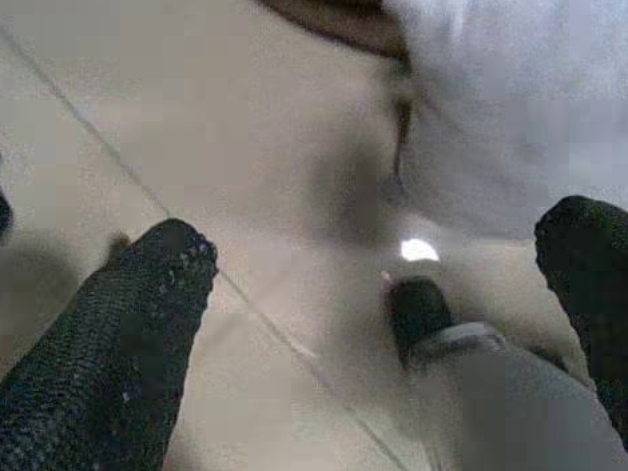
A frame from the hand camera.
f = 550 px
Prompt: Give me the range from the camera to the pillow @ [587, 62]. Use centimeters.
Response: That's 27.7 centimeters.

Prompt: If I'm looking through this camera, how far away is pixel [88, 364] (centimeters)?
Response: Around 6.5 centimeters.

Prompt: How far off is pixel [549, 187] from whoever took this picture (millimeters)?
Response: Around 383 millimeters.

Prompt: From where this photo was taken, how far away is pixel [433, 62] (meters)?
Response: That's 0.314 meters.

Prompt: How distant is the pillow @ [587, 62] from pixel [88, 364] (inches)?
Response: That's roughly 11.5 inches.

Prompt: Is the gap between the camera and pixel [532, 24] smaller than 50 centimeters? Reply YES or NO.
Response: YES

